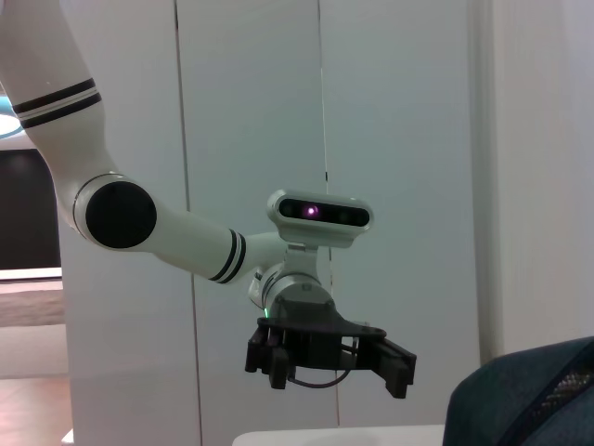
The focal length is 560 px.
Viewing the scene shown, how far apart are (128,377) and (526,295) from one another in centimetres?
98.6

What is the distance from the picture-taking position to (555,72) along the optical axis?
996mm

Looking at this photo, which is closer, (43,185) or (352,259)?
(352,259)

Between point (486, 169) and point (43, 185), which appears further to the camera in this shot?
point (43, 185)

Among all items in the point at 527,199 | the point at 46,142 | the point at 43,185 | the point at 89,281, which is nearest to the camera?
the point at 46,142

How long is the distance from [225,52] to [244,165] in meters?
0.303

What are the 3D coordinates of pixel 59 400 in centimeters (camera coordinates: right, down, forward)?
(-121.3, 86.9, 282.5)

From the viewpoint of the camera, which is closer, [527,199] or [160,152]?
[527,199]

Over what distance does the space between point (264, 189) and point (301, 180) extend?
0.340 feet

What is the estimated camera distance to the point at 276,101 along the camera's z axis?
149.3 centimetres

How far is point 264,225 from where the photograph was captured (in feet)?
4.974

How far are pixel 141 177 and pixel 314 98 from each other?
0.513 meters

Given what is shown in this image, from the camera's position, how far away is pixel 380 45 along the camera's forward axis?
1.432 meters

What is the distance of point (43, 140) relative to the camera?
1.842 feet

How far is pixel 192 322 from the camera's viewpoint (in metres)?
1.447

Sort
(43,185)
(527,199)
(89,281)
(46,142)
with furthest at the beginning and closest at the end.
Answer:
(43,185) → (89,281) → (527,199) → (46,142)

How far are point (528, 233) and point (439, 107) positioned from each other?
414 mm

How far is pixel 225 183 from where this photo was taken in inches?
59.99

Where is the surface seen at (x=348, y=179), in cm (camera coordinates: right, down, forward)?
(11.8, -12.0, 147.0)

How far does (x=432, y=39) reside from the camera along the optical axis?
1.403 meters

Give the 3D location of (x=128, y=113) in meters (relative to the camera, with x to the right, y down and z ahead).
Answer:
(-0.471, -0.301, 1.521)

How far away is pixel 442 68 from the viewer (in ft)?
4.602

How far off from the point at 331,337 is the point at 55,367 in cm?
311.1
